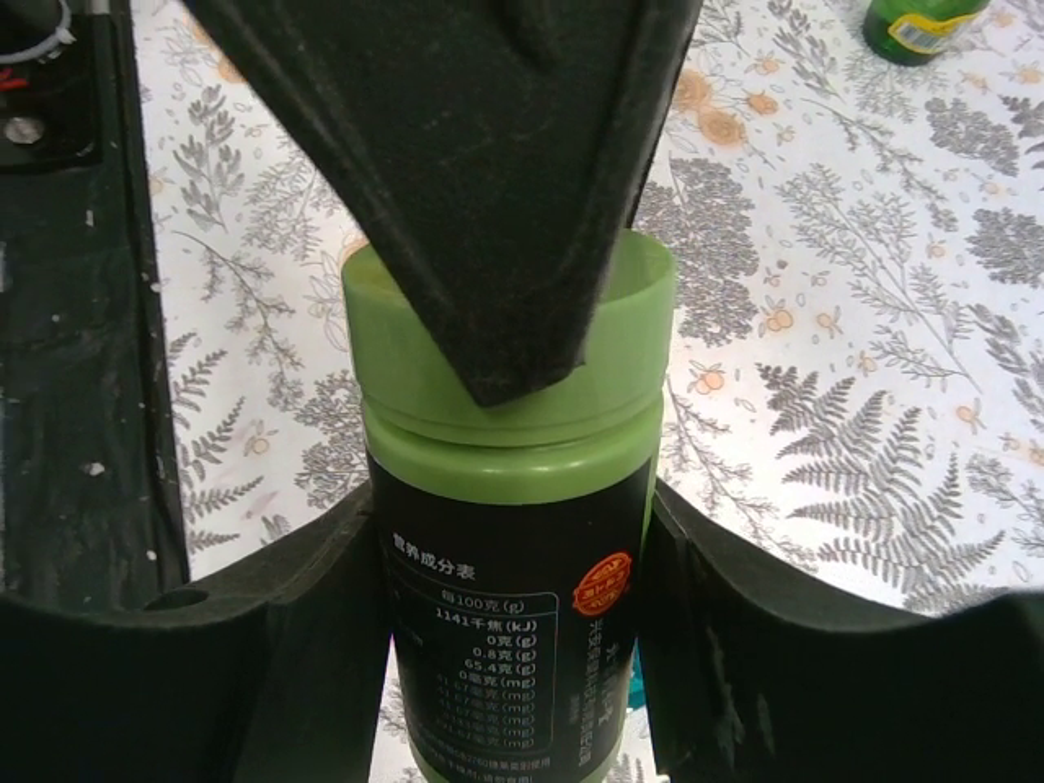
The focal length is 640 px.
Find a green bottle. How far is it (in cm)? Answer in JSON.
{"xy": [513, 506], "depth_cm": 8.9}
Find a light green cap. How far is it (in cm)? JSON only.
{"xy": [411, 387], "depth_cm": 8.6}
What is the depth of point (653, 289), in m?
0.09
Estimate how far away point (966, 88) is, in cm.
44.2
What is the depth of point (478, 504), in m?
0.09
